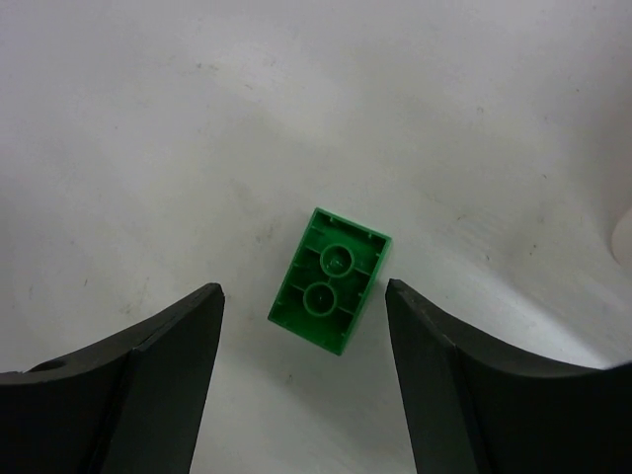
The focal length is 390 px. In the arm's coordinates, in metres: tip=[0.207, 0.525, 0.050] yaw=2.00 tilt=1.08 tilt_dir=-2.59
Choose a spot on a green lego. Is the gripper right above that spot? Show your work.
Green lego: pixel (330, 276)
Spot straight below the gripper: (304, 290)
Offset right in the picture ≈ 0.010 m
Offset up in the picture ≈ 0.005 m
Picture right, in the arm's axes = (cos(yaw), sin(yaw)) = (cos(2.00), sin(2.00)) = (-0.416, 0.909)
Picture up, in the arm's axes = (-sin(yaw), cos(yaw)) = (-0.909, -0.416)
Move = offset right · picture right + offset up · picture up = 0.010 · (-0.416, 0.909) + 0.005 · (-0.909, -0.416) = (-0.009, 0.007) m
Goal = tip + move = (0.207, 0.525) + (-0.009, 0.007) = (0.198, 0.532) m
Length of the move = √((-0.009)² + 0.007²) = 0.011 m
Lined up (within 0.02 m)? 0.011 < 0.02, so yes
